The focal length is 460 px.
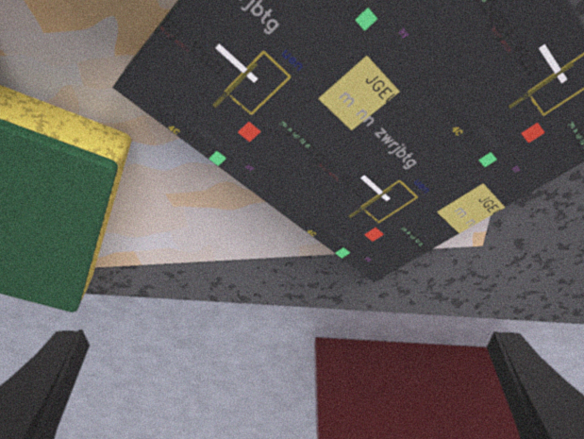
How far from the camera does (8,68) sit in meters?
0.188

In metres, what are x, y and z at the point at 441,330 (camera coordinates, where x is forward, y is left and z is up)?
(1.878, -0.612, -0.457)

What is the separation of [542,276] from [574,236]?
3.3 cm

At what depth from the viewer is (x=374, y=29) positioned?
156mm

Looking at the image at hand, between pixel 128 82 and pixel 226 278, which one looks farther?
pixel 226 278

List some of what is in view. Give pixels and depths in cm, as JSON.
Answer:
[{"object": "sponge", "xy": [48, 197], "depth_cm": 19.9}, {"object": "box", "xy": [375, 106], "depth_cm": 17.5}]

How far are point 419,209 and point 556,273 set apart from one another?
0.119m

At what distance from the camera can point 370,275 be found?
240 mm

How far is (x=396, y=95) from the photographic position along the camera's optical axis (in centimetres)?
17.2

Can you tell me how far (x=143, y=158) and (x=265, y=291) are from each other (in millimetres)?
113

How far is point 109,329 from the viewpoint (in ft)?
6.233

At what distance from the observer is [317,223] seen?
8.50 inches

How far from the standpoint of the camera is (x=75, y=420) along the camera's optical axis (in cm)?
247.9

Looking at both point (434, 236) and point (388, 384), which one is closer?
point (434, 236)

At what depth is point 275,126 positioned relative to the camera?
181 millimetres

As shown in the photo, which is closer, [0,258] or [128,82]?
[128,82]

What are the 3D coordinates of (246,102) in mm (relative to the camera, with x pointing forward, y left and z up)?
(174, 17, 45)
